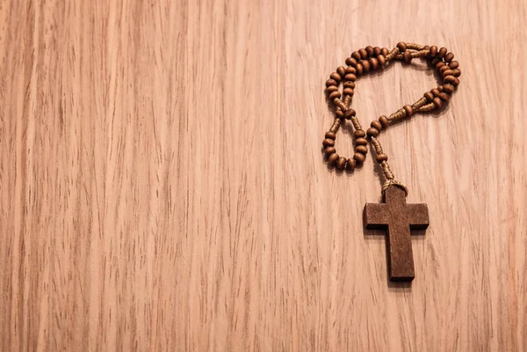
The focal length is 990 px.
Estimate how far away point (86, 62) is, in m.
0.48
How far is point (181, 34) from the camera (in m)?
0.48
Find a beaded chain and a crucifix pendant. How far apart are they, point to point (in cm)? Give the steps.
Beaded chain: at (373, 64), depth ≈ 47.2 cm
Crucifix pendant: at (397, 229), depth ≈ 44.9 cm
Offset across the image ≈ 7.8 cm
Depth offset = 47.2 − 44.9 = 2.3 cm
Total distance = √(offset across the image² + depth offset²) = √(7.8² + 2.3²) = 8.1 cm
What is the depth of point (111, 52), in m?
0.48
